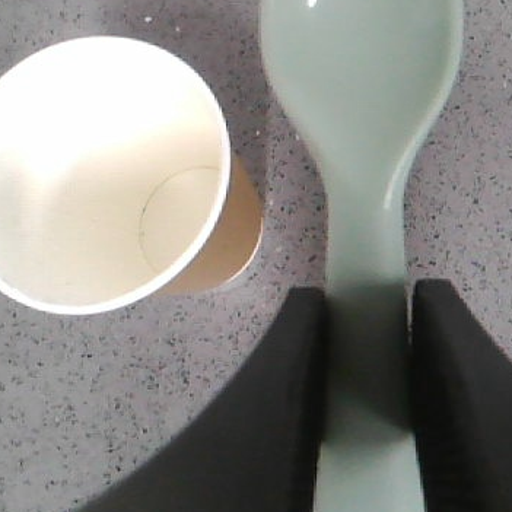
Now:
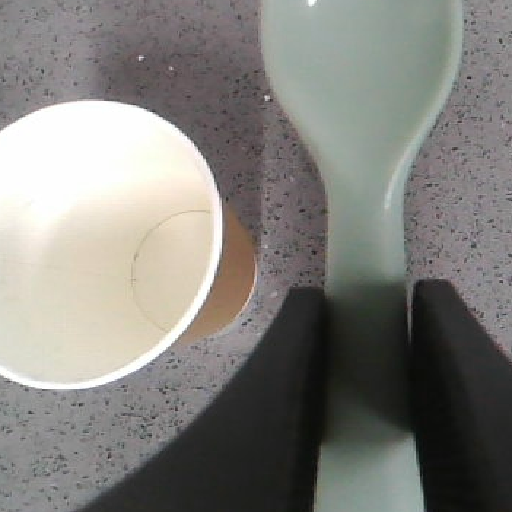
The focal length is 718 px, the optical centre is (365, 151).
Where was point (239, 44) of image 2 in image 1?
[245, 6]
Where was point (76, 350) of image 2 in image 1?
[88, 285]
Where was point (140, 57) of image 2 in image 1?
[148, 18]
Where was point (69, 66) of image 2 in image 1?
[78, 27]
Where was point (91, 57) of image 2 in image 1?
[99, 18]
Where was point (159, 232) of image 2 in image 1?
[167, 188]
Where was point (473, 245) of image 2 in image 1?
[475, 200]
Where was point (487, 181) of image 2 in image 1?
[489, 138]
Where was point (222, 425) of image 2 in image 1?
on the gripper
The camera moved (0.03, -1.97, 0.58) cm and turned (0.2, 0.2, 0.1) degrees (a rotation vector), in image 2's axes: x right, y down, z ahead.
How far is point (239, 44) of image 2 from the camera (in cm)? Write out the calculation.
Match in image 1: (245, 6)
Lens distortion: small
With the camera's turn undone = (245, 6) rotated by (-0.2, -0.2, -0.1) degrees = (242, 9)
Disparity in y = 9 − 44 = -35 px
Pixels from centre = 9 − 151 = -142 px
Depth = (focal length × move down − pixels from centre × move ahead) / disparity = (718 × (-1.97) − (-142) × 0.58) / (-35) = (-1414.46 − (-82.36)) / (-35) = -1332.1 / (-35) = 38.1 cm
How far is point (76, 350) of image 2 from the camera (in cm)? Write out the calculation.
Match in image 1: (88, 285)
Lens distortion: small
With the camera's turn undone = (88, 285) rotated by (-0.2, -0.2, -0.1) degrees = (85, 288)
Disparity in y = 288 − 350 = -62 px
Pixels from centre = 288 − 151 = 137 px
Depth = (focal length × move down − pixels from centre × move ahead) / disparity = (718 × (-1.97) − 137 × 0.58) / (-62) = (-1414.46 − 79.46) / (-62) = -1493.92 / (-62) = 24.1 cm
